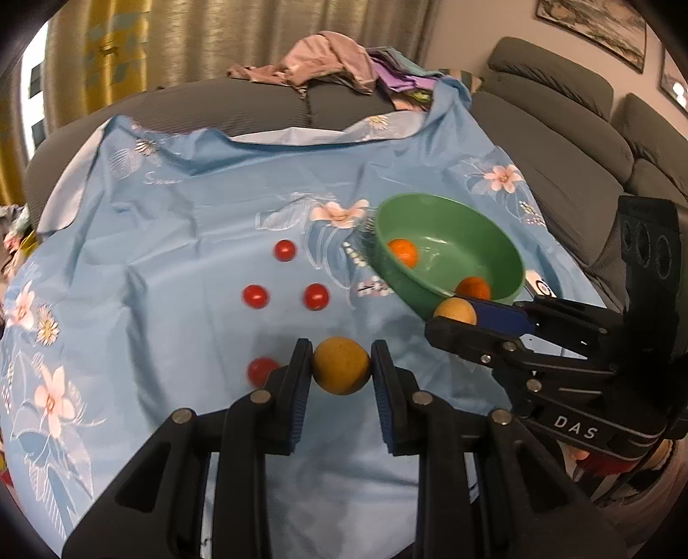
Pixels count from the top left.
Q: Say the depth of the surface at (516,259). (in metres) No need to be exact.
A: That's 0.30 m.
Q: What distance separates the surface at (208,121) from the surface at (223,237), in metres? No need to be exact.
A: Best guess: 0.34 m.
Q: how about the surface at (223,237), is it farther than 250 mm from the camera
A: Yes.
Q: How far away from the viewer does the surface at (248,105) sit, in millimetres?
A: Looks like 481 mm.
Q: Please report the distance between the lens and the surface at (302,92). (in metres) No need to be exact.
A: About 0.54 m from the camera.
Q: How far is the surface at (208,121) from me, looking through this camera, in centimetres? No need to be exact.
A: Around 44 cm.
